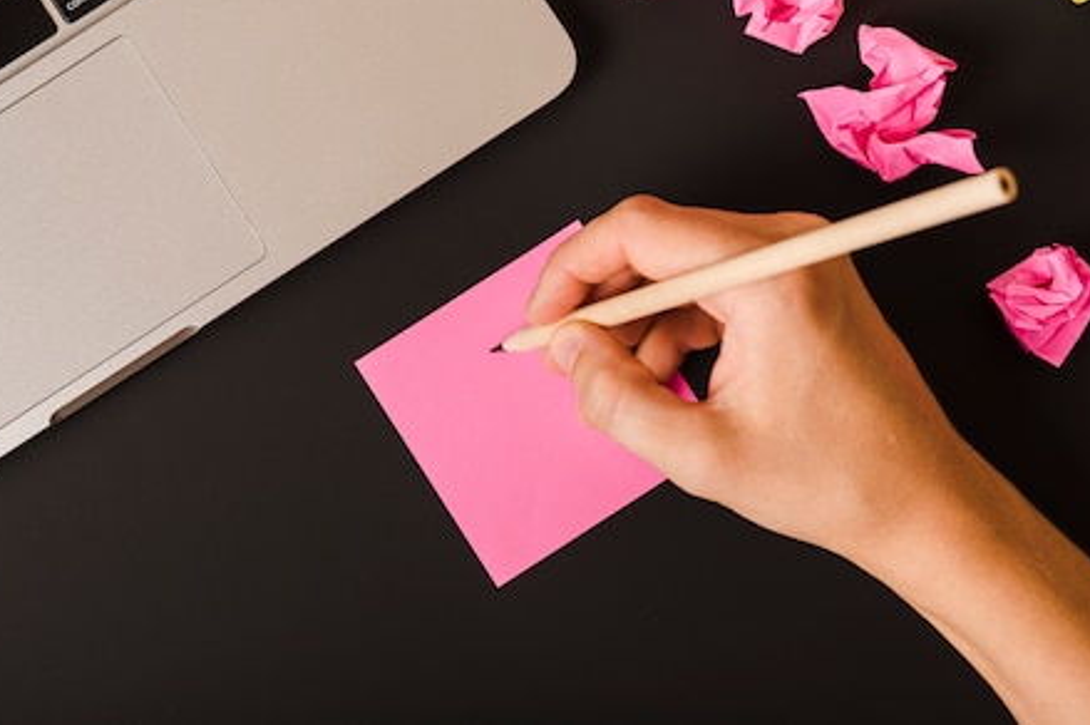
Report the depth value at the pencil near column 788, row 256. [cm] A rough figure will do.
56 cm
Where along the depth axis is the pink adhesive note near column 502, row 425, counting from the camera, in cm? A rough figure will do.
70 cm
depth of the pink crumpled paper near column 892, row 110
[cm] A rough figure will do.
69 cm
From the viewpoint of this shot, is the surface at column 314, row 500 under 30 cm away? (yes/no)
No
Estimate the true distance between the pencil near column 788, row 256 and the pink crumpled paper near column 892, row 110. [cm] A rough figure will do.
15 cm
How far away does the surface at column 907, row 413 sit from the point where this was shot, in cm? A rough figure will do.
65 cm
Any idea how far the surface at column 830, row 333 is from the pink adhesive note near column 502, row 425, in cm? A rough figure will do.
11 cm
